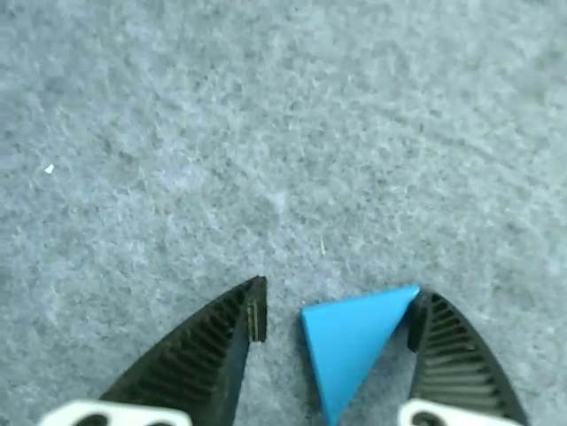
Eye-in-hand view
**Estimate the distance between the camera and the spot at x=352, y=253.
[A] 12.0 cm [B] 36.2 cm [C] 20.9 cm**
[A] 12.0 cm

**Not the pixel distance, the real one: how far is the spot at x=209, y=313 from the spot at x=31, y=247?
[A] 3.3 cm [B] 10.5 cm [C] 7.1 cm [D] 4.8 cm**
[C] 7.1 cm

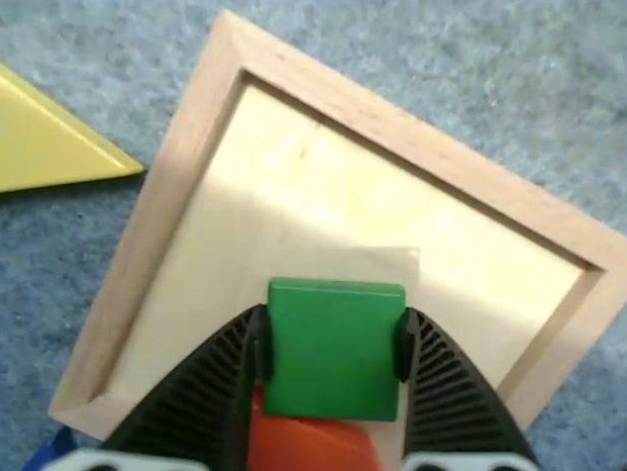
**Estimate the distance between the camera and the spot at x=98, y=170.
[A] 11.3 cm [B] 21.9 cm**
[A] 11.3 cm

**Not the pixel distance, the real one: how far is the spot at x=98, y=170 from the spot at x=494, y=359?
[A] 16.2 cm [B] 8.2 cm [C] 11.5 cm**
[C] 11.5 cm

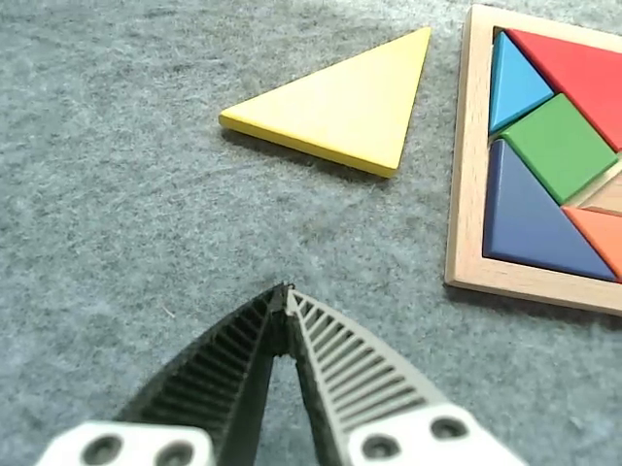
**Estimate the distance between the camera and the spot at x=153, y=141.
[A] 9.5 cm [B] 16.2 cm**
[B] 16.2 cm

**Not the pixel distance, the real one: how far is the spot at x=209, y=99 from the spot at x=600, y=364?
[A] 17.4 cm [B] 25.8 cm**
[A] 17.4 cm

